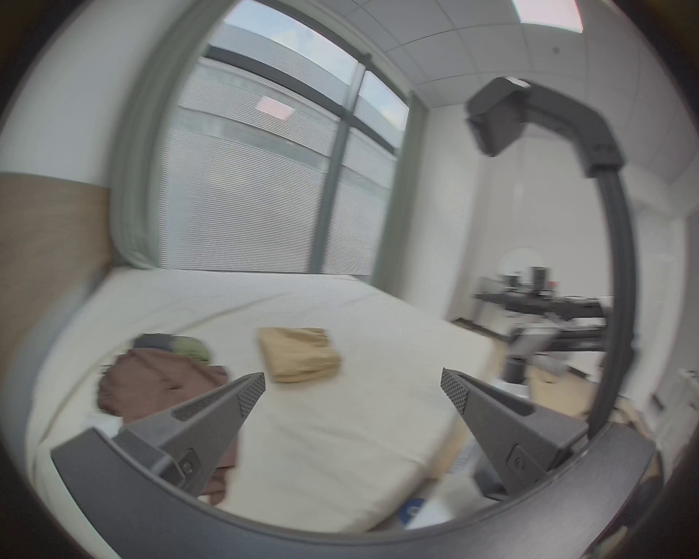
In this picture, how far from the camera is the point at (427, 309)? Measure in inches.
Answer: It's roughly 83.9 in from the lens.
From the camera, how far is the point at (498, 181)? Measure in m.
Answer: About 2.025 m.
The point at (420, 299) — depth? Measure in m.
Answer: Around 2.191 m.
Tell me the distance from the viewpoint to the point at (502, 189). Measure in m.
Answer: I'd say 2.007 m.
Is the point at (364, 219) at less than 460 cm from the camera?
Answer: yes
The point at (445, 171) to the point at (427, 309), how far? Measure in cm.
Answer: 169.8 cm or so.
